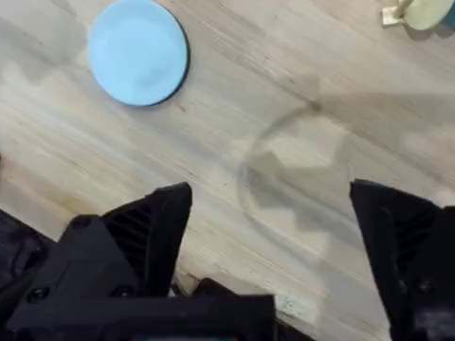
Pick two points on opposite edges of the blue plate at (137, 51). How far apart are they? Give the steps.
Real span ≈ 12.0 cm
Opposite edges: (86, 53), (189, 53)
Apparent span = 189 - 86 = 103 px
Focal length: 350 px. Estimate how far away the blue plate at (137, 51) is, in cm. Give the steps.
Distance = focal length * real span / apparent span = 350 * 12.0 / 103 = 40.8 cm
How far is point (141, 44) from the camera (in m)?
0.384
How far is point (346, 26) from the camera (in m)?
0.360
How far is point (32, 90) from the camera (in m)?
0.415
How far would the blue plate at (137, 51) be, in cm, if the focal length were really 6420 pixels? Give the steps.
Distance = focal length * real span / apparent span = 6420 * 12.0 / 103 = 748.0 cm
